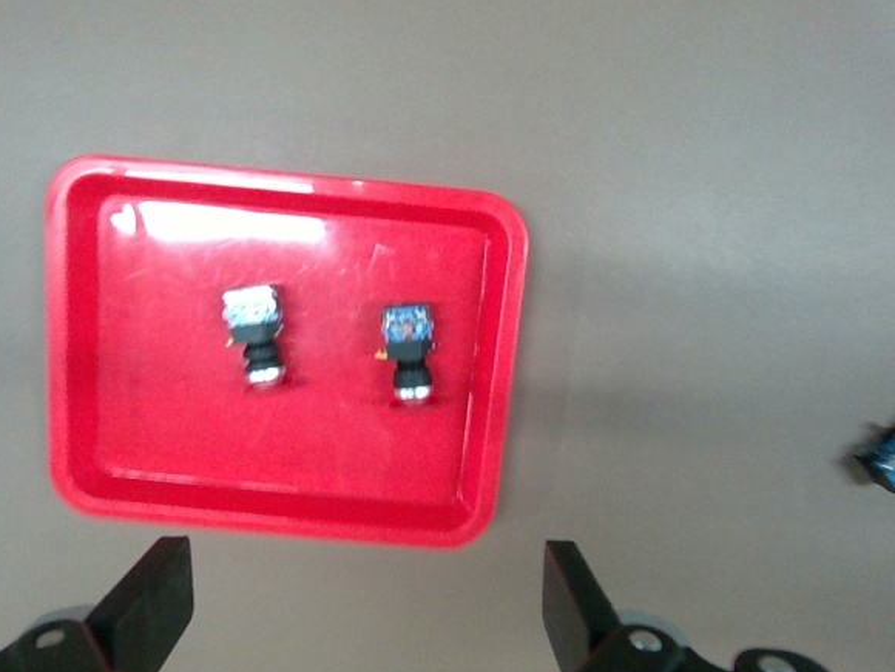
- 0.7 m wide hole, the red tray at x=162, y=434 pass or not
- Yes
